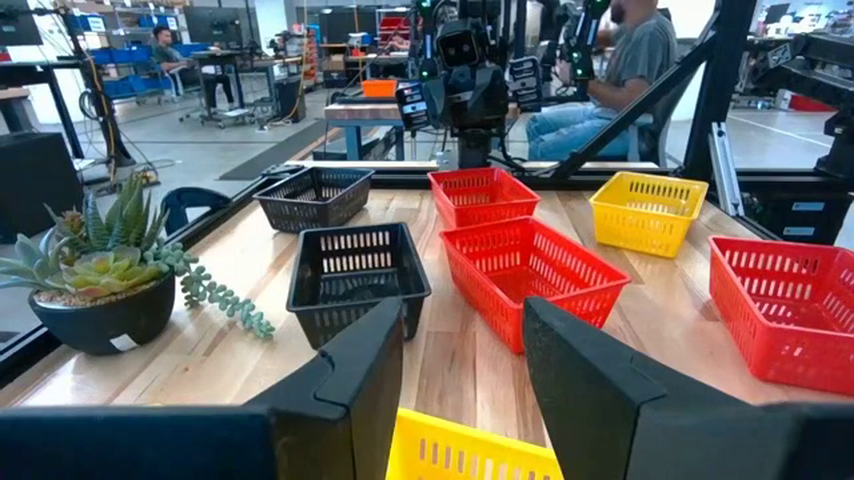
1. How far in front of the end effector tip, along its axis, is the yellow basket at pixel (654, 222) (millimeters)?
367 millimeters
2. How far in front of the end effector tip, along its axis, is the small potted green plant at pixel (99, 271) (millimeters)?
211 millimeters
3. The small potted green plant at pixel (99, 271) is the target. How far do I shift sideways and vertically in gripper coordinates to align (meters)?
0.27 meters left; 0.08 meters down
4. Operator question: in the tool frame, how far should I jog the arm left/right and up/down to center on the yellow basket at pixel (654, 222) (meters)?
0.24 meters right; 0.09 meters down
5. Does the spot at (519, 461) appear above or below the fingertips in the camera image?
below
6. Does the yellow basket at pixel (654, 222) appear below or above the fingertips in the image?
above
